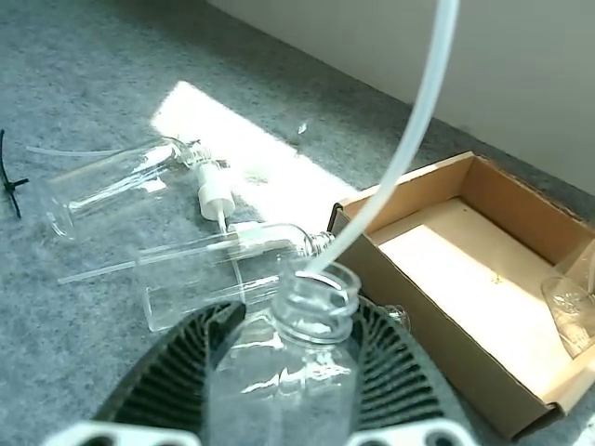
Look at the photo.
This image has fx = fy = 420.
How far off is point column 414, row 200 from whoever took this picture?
315 mm
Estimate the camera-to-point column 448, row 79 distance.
447 mm
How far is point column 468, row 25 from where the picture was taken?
412 mm
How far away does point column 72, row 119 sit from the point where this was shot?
352 mm
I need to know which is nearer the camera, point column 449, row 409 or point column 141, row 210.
point column 449, row 409
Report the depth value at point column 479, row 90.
432 mm
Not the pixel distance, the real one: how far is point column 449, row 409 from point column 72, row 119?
373 mm
